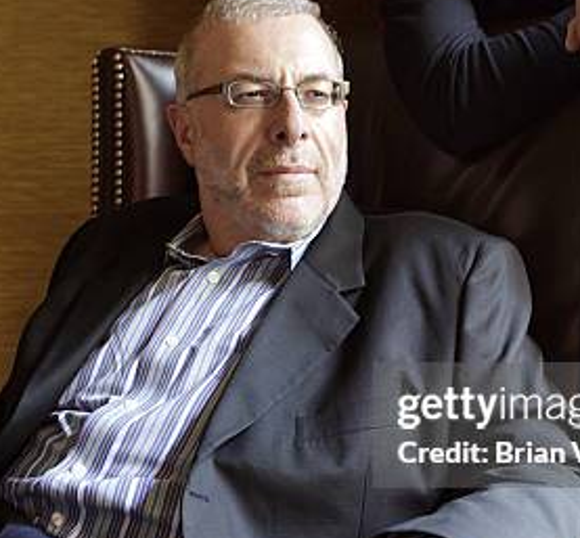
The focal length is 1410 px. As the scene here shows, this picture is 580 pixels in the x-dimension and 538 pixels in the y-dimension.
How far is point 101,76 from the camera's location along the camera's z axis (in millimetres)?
2179

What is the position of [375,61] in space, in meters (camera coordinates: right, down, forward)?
(0.13, -0.31, 2.10)

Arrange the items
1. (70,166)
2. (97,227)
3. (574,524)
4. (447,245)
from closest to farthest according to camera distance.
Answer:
1. (574,524)
2. (447,245)
3. (97,227)
4. (70,166)

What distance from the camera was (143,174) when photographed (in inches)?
85.1

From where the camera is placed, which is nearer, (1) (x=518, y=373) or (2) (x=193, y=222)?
(1) (x=518, y=373)

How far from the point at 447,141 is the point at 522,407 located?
0.45 meters

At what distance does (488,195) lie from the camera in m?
1.81

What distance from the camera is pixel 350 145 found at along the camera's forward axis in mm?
2090

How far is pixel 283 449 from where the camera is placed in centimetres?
152

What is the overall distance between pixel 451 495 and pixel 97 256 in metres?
0.66

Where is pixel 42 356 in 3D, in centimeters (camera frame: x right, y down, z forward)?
(-32, 11, 183)

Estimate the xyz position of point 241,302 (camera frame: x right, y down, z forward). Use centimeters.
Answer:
(-6, 4, 171)

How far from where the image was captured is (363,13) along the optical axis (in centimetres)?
309

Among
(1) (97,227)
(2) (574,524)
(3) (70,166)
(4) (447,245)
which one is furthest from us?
(3) (70,166)

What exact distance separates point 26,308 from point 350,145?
1.06m

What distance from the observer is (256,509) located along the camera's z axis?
4.88ft

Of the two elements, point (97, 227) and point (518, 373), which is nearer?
point (518, 373)

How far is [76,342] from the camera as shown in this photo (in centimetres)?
180

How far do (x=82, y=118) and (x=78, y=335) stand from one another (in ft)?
3.87

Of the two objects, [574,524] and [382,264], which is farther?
[382,264]

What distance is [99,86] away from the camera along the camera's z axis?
2.18 meters

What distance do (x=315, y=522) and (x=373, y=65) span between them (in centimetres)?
85

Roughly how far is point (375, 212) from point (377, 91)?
7.3 inches
